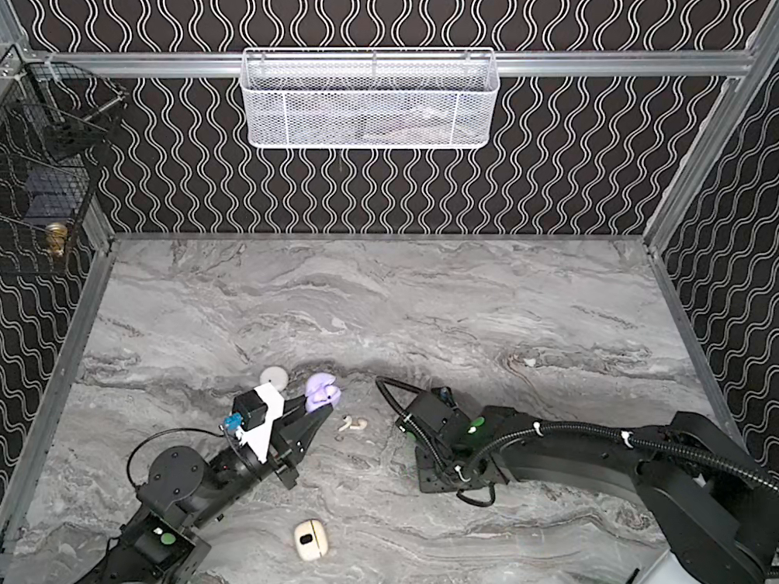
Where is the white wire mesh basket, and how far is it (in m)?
(349, 99), 1.039 m
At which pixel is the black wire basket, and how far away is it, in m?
(23, 178), 0.946 m
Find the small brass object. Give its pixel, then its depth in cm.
(54, 231), 83.2 cm
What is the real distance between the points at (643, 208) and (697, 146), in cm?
17.0
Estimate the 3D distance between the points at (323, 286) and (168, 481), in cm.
61.4
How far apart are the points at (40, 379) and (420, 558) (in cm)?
72.5
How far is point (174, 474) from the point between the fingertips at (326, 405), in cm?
20.6
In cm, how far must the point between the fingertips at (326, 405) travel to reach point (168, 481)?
21.3
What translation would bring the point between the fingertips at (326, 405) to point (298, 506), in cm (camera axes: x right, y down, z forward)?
-4.8, 18.2, 15.2
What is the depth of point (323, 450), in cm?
93.0
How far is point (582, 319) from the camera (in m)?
1.098
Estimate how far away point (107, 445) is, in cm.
93.9
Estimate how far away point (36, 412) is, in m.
1.025
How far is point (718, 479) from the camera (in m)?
0.505
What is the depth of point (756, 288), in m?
0.956
